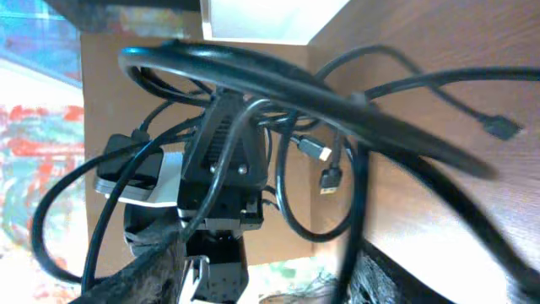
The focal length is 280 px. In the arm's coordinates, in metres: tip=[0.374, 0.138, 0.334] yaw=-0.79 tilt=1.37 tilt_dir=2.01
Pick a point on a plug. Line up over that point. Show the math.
Plug: at (498, 125)
Going straight down, the gripper lands: right of the image
Gap right in the image ~ -0.197 m
Gap up in the image ~ 0.046 m
Image right, in the arm's axes = (cos(yaw), sin(yaw)) = (cos(-0.79), sin(-0.79)) = (0.704, -0.710)
Image up, in the arm's axes = (-sin(yaw), cos(yaw)) = (0.710, 0.704)
Move = gap right * image right + gap up * image up = -0.197 * (0.704, -0.710) + 0.046 * (0.710, 0.704) = (-0.106, 0.172) m
Goal = tip + move = (0.374, 0.138) + (-0.106, 0.172) = (0.268, 0.310) m
Length of the move = sqrt((-0.106)**2 + 0.172**2) = 0.202 m
Lined up to begin with (within 0.02 m)? 0.202 >= 0.02, so no
